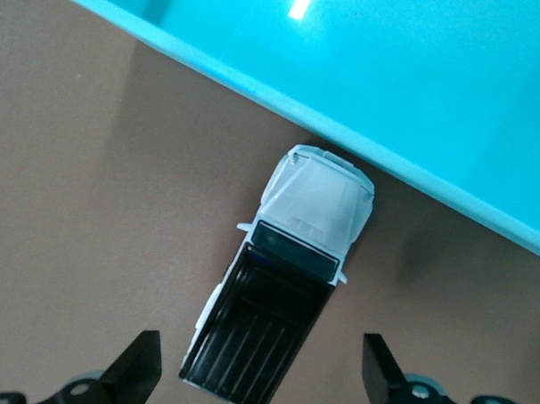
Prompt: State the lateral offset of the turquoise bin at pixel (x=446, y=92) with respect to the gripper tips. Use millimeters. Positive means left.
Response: -95

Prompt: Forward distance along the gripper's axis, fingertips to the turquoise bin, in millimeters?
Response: 29

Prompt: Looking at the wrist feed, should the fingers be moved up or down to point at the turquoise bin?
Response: up

